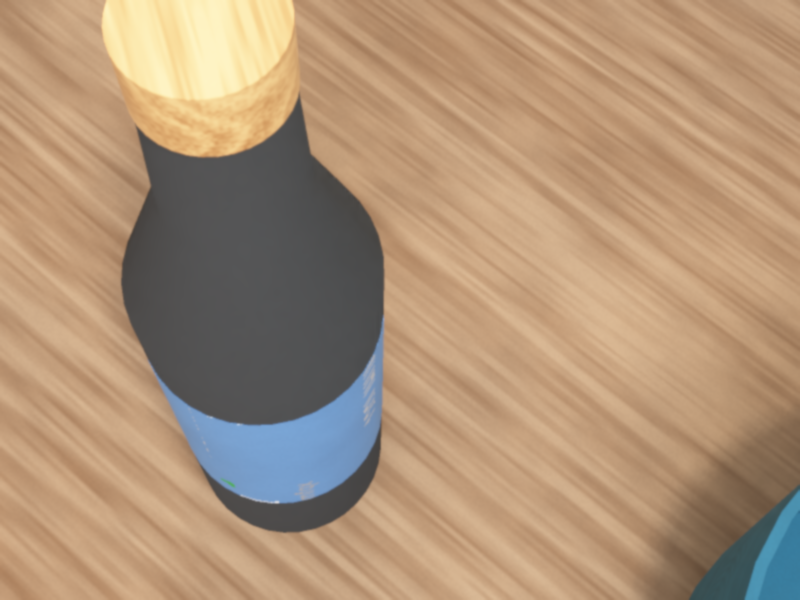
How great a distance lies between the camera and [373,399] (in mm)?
319

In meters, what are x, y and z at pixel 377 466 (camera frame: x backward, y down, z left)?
(-0.395, 0.055, 0.007)

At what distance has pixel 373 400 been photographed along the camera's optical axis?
0.32m

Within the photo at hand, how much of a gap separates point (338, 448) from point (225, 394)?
2.55 inches

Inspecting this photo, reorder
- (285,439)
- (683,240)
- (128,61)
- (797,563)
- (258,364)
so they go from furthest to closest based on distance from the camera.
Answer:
(683,240) → (797,563) → (285,439) → (258,364) → (128,61)

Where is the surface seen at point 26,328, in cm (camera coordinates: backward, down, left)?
(-41.3, 1.0, 13.0)

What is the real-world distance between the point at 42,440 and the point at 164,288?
17.6cm

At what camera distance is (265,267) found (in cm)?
23.3

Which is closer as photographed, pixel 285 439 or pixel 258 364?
pixel 258 364

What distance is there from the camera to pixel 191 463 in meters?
0.40

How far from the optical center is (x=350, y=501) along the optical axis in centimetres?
38.1

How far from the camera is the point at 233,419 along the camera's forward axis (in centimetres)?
27.9

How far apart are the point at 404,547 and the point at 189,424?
110 millimetres

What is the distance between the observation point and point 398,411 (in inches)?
15.90

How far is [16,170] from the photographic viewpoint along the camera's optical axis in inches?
17.25

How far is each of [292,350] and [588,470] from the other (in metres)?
0.17

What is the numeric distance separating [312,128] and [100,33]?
0.306 ft

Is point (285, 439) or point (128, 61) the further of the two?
point (285, 439)

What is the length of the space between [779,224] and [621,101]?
2.96 inches

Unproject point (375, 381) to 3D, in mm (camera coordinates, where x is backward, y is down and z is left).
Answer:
(-310, 21, 6)

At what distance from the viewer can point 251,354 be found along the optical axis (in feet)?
0.82

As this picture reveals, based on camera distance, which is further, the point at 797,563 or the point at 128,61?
the point at 797,563

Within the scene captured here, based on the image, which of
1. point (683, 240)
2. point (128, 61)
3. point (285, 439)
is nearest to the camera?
point (128, 61)
